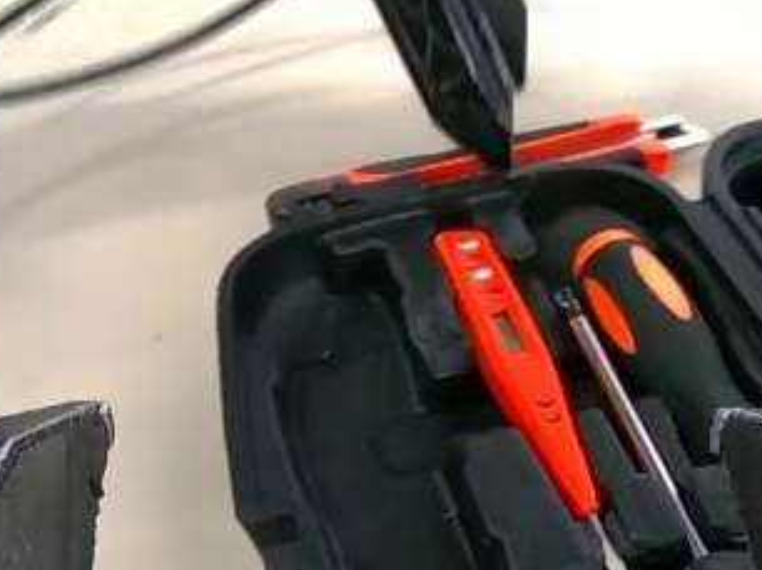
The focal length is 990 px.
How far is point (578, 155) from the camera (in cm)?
34.0
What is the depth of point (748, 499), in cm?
9.5
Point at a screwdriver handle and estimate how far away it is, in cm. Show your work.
Location: (646, 312)
Edge pixels: (612, 349), (687, 296)
Span in the image = √((687 - 612)² + (349 - 296)²) = 92 px
Physical span ≈ 2.4 cm
Distance from the camera = focal length × physical span / span in the image = 990 × 2.4 / 92 = 25.8 cm
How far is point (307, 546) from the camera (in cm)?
22.1
